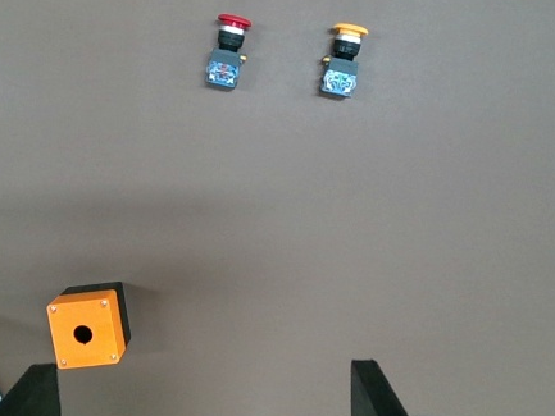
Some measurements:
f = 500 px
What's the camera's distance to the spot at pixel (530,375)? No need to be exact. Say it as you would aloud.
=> twenty-six inches
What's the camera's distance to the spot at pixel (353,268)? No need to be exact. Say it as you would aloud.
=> twenty-four inches
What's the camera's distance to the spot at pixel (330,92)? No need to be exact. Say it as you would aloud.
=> twenty-three inches
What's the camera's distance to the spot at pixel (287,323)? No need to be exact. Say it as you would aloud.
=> twenty-four inches
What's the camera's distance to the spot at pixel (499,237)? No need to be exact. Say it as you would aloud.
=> twenty-four inches
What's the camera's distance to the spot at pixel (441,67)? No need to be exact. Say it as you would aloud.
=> twenty-three inches
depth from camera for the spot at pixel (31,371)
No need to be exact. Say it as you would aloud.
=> six inches
